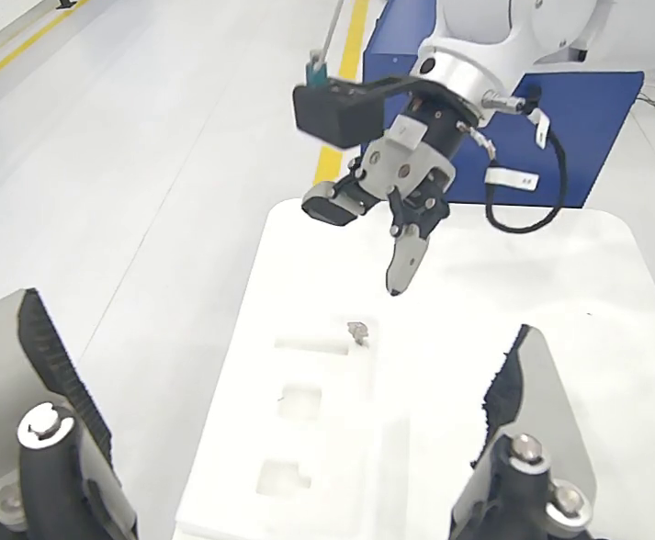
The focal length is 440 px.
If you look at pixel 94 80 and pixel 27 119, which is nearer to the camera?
pixel 27 119

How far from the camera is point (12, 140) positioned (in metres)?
2.21

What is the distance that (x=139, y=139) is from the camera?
2.13 metres

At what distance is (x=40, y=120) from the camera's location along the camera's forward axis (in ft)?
7.65

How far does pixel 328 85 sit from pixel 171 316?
1.24 m

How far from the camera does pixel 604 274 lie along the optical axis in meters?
0.68

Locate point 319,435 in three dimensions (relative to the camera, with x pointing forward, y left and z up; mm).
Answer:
(481, 9, -186)

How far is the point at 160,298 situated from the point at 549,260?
117.6 centimetres

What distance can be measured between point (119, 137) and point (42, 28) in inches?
82.69

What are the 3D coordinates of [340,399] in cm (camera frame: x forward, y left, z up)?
(51.1, -1.5, -15.3)

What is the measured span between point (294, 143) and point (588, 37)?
175.5 centimetres

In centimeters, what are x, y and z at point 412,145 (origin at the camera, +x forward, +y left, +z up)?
(35.3, -6.5, 9.6)

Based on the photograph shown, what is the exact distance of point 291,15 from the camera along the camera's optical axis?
3089 mm

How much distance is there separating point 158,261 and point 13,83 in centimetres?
214.5

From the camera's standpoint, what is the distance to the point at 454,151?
0.36 meters

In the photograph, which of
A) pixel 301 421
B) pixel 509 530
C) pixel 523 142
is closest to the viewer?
pixel 509 530

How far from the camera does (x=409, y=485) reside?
47.3cm

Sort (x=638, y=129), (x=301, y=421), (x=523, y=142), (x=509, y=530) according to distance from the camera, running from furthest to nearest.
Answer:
(x=638, y=129)
(x=523, y=142)
(x=301, y=421)
(x=509, y=530)

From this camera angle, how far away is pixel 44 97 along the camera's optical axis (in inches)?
98.73

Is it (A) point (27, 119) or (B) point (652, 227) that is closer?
(B) point (652, 227)

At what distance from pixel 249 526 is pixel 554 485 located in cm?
41.2

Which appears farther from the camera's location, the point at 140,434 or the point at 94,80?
the point at 94,80

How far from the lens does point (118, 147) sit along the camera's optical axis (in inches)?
82.44
